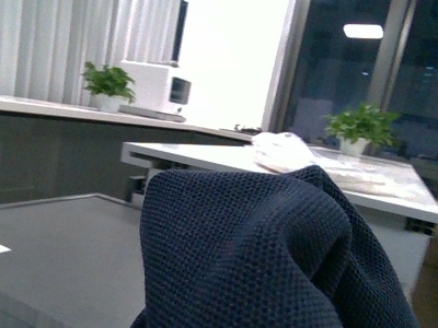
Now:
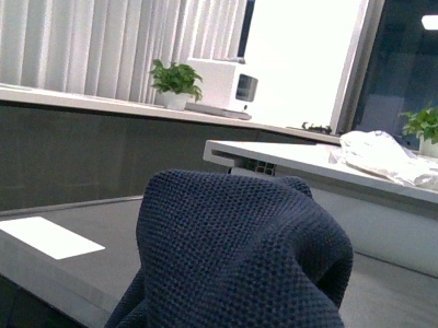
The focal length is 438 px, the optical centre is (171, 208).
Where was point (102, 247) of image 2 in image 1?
[7, 249]
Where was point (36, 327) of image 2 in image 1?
out of view
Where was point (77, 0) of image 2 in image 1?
[4, 0]
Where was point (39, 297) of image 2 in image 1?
out of view
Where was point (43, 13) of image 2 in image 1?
out of view
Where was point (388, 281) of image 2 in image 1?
hidden
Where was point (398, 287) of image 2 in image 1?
hidden
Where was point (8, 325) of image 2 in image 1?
out of view
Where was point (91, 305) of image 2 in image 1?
out of view
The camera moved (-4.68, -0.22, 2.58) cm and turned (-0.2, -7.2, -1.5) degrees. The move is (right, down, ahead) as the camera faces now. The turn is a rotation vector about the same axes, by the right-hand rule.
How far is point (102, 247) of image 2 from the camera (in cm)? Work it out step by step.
Same point in image 1: (7, 249)
Lens distortion: small
With the camera's turn undone = (7, 249) rotated by (0.2, 7.2, 1.5) degrees = (66, 243)
Parallax in x = 66 - 102 = -36 px
Pixels from centre = 66 - 171 = -105 px
Depth = (focal length * move right - pixels from centre * move ahead) / parallax = (438 * (-4.68) - (-105) * 2.58) / (-36) = (-2049.84 - (-270.9)) / (-36) = -1778.94 / (-36) = 49.4 cm
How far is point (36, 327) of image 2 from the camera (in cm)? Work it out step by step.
Same point in image 1: out of view, so can't triangulate
Depth ~ 34.9 cm
